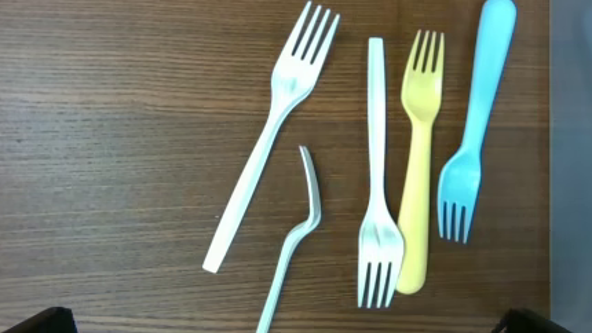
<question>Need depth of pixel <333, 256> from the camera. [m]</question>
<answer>Around 0.272m.</answer>
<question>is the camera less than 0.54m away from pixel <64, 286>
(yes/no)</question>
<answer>Yes</answer>
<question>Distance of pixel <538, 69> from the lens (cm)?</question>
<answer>29.2cm, roughly.</answer>
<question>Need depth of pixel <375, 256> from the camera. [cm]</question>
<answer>Maybe 26.1cm.</answer>
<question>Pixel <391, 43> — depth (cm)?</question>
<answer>28.3cm.</answer>
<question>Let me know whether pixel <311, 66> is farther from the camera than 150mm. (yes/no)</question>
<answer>Yes</answer>
